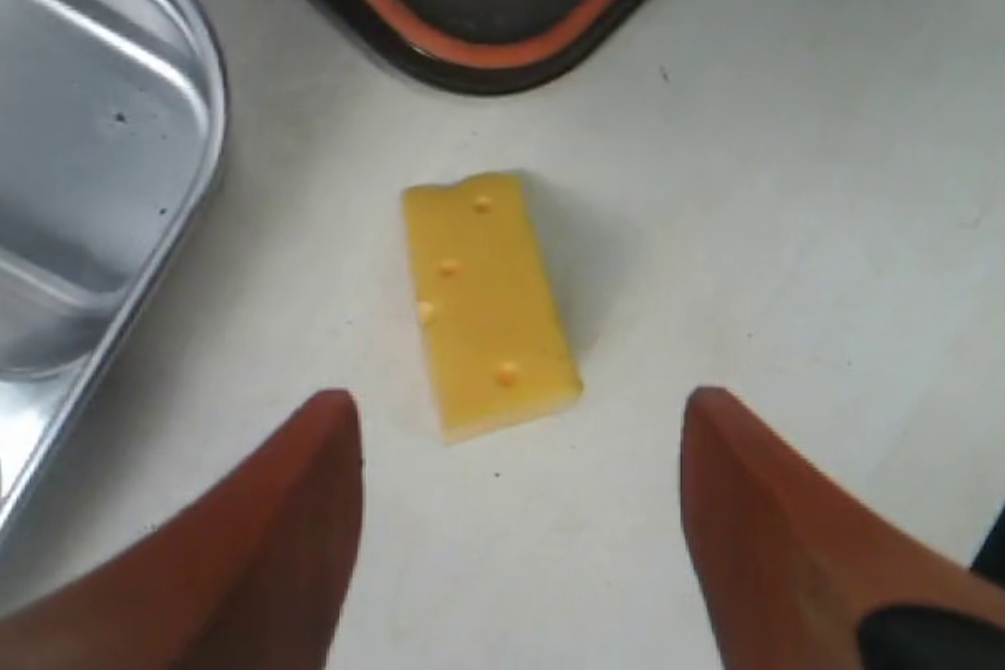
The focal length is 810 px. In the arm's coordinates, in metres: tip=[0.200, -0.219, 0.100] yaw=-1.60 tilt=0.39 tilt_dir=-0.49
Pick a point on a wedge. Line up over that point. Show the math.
Wedge: pixel (487, 303)
Spot straight below the gripper: (470, 375)
Gap right in the image ~ 0.006 m
Gap up in the image ~ 0.015 m
Image right, in the arm's axes = (cos(yaw), sin(yaw)) = (cos(-1.60), sin(-1.60)) = (-0.029, -1.000)
Image up, in the arm's axes = (-sin(yaw), cos(yaw)) = (1.000, -0.029)
Move = gap right * image right + gap up * image up = 0.006 * (-0.029, -1.000) + 0.015 * (1.000, -0.029) = (0.015, -0.006) m
New position = tip + move = (0.200, -0.219) + (0.015, -0.006) = (0.215, -0.225) m
Length of the move = sqrt(0.015**2 + (-0.006)**2) = 0.016 m
Lined up already (within 0.02 m)? 0.016 < 0.02, so yes
